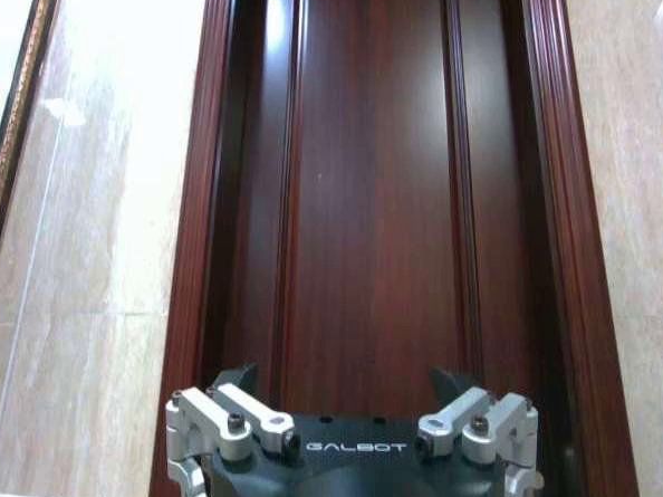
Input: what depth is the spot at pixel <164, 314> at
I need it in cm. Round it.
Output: Its depth is about 79 cm.
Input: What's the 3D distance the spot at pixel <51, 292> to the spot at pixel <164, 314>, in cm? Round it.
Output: Just about 30 cm.
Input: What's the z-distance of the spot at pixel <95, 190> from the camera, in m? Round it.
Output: 0.90 m, roughly.
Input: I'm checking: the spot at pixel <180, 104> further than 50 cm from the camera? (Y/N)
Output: Y
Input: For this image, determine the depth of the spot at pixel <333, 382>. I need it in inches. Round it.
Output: I'd say 32 in.
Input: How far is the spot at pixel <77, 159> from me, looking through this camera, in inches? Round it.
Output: Around 37 in.
